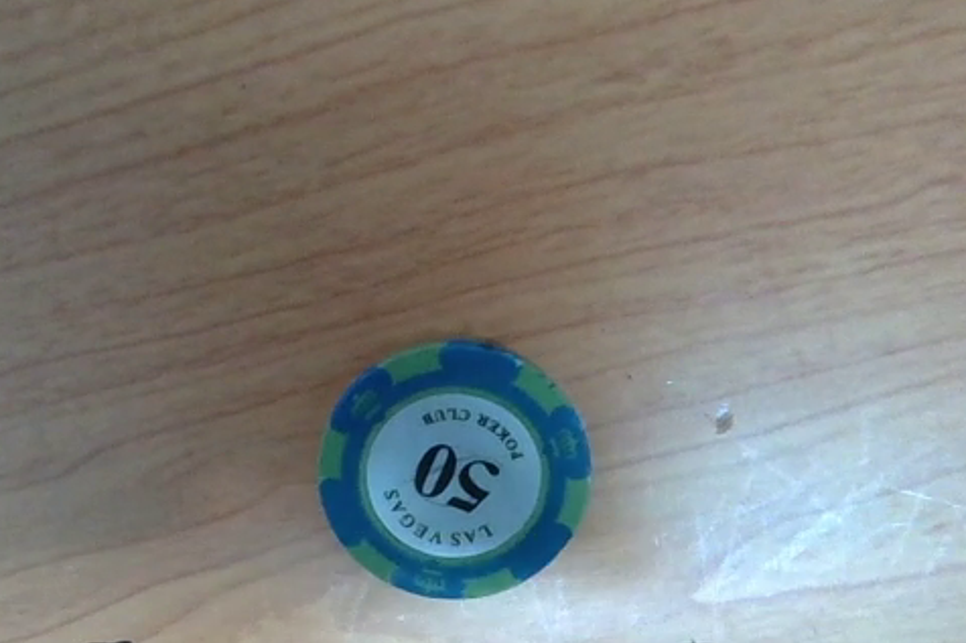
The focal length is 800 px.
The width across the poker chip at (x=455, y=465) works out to 4 cm.
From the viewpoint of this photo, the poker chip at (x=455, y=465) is 12 cm away.
